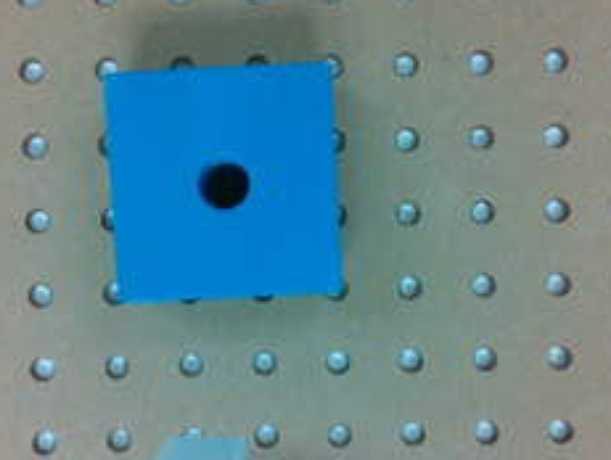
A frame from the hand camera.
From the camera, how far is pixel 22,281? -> ~0.277 metres
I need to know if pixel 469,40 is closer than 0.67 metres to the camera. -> yes
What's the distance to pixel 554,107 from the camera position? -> ~0.282 metres
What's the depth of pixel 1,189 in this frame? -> ~0.276 metres
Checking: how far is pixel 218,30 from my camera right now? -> ~0.278 metres
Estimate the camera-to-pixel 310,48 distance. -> ~0.279 metres
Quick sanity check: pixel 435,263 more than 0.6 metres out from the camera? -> no
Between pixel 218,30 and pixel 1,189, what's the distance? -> ~0.092 metres
